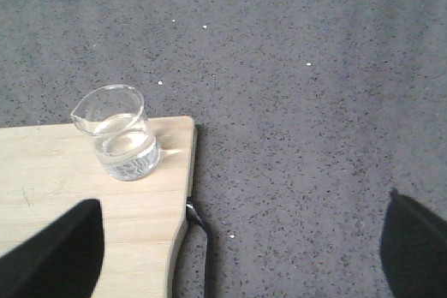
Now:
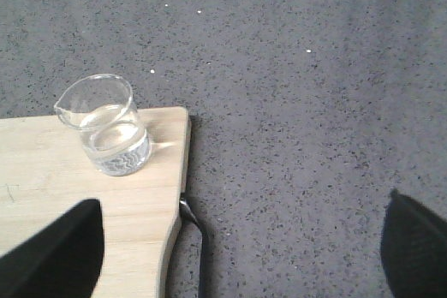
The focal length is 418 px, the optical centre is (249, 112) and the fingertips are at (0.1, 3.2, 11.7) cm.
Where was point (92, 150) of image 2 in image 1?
[105, 155]
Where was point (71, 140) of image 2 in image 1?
[84, 146]
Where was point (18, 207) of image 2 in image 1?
[33, 210]
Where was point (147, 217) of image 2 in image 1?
[155, 219]
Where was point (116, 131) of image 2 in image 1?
[127, 138]
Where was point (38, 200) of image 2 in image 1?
[53, 203]
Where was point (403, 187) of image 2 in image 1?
[399, 190]
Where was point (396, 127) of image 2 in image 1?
[392, 136]
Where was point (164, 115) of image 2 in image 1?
[172, 123]
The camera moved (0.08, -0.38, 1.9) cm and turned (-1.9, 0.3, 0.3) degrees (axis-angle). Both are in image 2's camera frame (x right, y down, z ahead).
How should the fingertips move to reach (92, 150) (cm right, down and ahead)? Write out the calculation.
Same point in image 1: (105, 155)
Lens distortion: small
With the camera's turn undone = (105, 155) rotated by (1.9, -0.3, -0.3) degrees = (103, 142)
Disparity in x = 103 − 92 = 11 px
Pixels from centre = 103 − 249 = -146 px
Depth = (focal length × move right − pixels from centre × move ahead) ÷ disparity = (418 × 0.08 − (-146) × 1.9) ÷ 11 = (33.44 − (-277.4)) ÷ 11 = 310.84 ÷ 11 = 28.3 cm
Right of the camera = (x − centre x) × depth ÷ focal length = (92 − 249) × 28.3 ÷ 418 = -10.6 cm
Down from the camera = (y − centre y) × depth ÷ focal length = (150 − 112) × 28.3 ÷ 418 = 2.6 cm
Offset = (right, down, depth) − fingertips = (-10.6, 2.6, 28.3) − (0.1, 3.2, 11.7) = (-10.7, -0.6, 16.6) cm
Is that point where the fingertips would close? no
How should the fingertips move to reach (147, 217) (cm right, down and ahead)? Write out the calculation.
Same point in image 1: (155, 219)
Lens distortion: small
With the camera's turn undone = (155, 219) rotated by (1.9, -0.3, -0.3) degrees = (154, 205)
Disparity in y = 205 − 217 = -12 px
Pixels from centre = 205 − 112 = 93 px
Depth = (focal length × move down − pixels from centre × move ahead) ÷ disparity = (418 × (-0.38) − 93 × 1.9) ÷ (-12) = (-158.84 − 176.7) ÷ (-12) = -335.54 ÷ (-12) = 28.0 cm
Right of the camera = (x − centre x) × depth ÷ focal length = (147 − 249) × 28.0 ÷ 418 = -6.8 cm
Down from the camera = (y − centre y) × depth ÷ focal length = (217 − 112) × 28.0 ÷ 418 = 7.0 cm
Offset = (right, down, depth) − fingertips = (-6.8, 7.0, 28.0) − (0.1, 3.2, 11.7) = (-6.9, 3.8, 16.3) cm
Is that point where the fingertips would close? no
